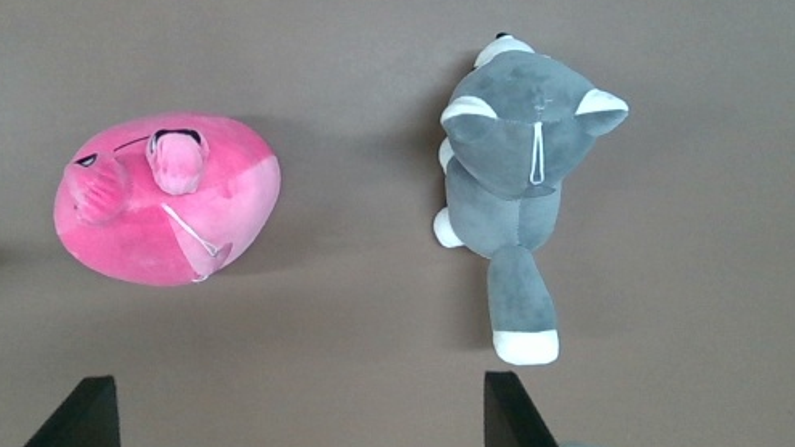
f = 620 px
<question>I need to center on the pink toy at <166, 196>. Shift left or right?</question>
<answer>left</answer>
<question>How far does the TCP still need to travel forward to reach the level of the pink toy at <166, 196> (inches)? Digits only.</question>
<answer>11.5</answer>
